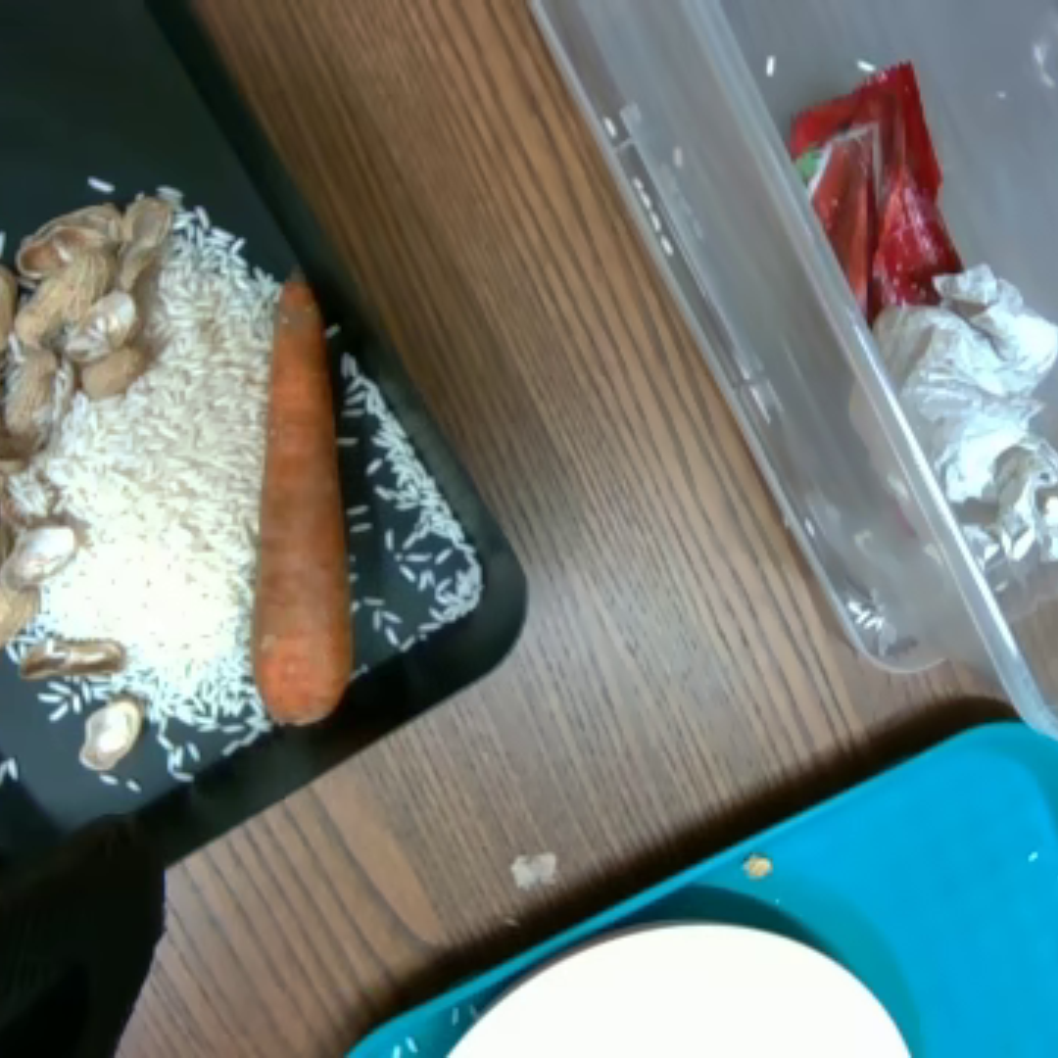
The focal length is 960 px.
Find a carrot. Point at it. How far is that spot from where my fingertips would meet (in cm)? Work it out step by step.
Where the fingertips would meet: at (610, 870), depth ≈ 9.5 cm
Carrot: at (286, 504), depth ≈ 26.9 cm
Ahead = object depth − fingertip depth = 26.9 − 9.5 = 17.4 cm
Right of the fingertips ≈ -9.3 cm
Down from the fingertips ≈ -4.2 cm
Total distance = √(ahead² + right² + down²) = √(17.4² + (-9.3)² + (-4.2)²) = 20.2 cm
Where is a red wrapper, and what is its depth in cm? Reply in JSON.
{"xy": [880, 192], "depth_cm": 29.0}
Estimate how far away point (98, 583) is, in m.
0.273
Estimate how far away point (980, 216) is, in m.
0.323
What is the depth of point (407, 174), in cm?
28.6
